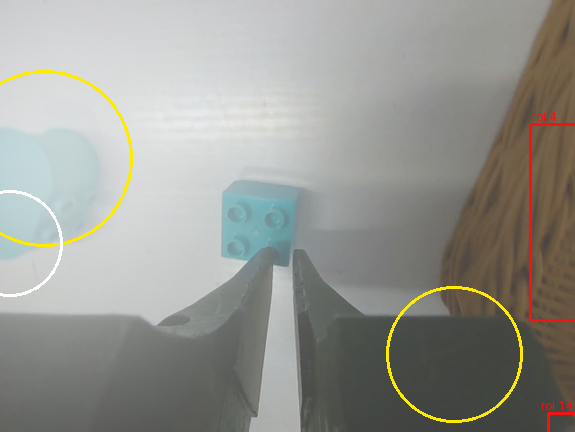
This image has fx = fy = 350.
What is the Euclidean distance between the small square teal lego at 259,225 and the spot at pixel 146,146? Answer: 6.8 cm.
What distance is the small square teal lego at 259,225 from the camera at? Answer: 15.4 cm.
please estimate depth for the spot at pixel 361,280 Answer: 17.2 cm.
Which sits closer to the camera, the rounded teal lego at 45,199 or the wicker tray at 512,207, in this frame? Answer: The wicker tray.
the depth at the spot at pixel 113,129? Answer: 16.7 cm.
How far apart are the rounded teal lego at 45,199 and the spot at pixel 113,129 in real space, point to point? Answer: 4.4 cm.
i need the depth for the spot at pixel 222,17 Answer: 15.0 cm.
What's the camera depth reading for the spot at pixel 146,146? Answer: 16.7 cm.
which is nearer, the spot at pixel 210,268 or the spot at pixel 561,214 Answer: The spot at pixel 561,214.
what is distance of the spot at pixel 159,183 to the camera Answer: 17.1 cm.
